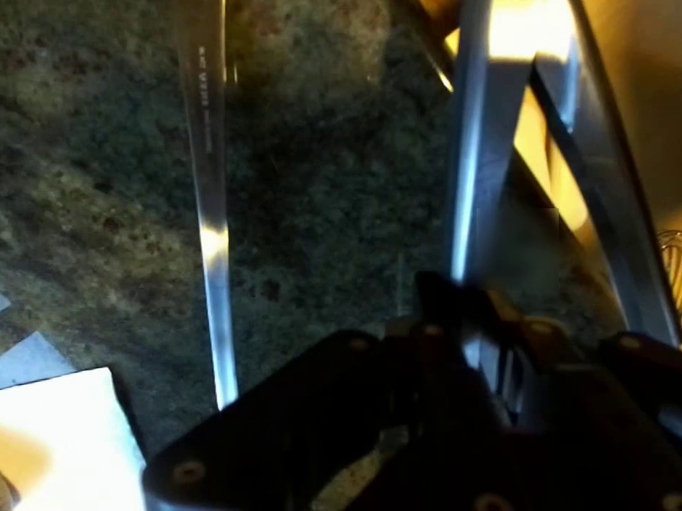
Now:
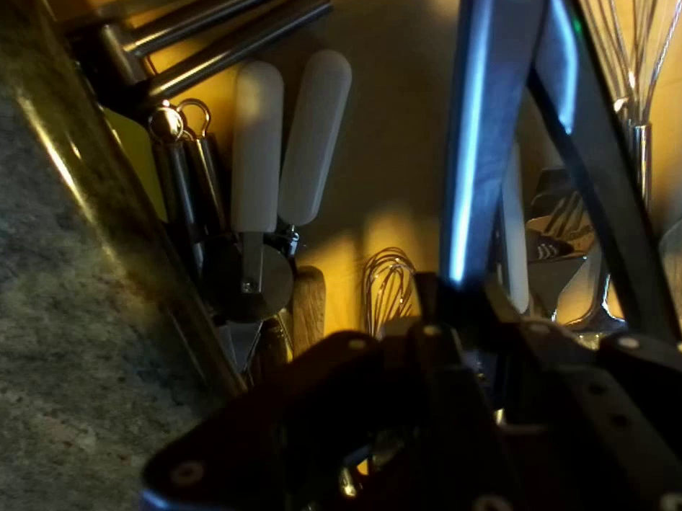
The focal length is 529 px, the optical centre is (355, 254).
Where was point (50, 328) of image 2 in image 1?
hidden
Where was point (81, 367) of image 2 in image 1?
hidden
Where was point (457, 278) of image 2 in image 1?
moved
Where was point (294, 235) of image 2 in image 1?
hidden
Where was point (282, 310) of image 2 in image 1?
hidden
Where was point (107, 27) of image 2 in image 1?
hidden
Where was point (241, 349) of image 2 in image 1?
hidden
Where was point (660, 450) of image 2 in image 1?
on the gripper
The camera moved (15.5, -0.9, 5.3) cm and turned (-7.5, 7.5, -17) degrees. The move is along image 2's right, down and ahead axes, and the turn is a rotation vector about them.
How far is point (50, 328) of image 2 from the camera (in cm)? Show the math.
Match in image 1: hidden, so can't triangulate
Estimated depth ≈ 21.0 cm
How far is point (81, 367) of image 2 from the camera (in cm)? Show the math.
Match in image 1: hidden, so can't triangulate
Estimated depth ≈ 21.7 cm
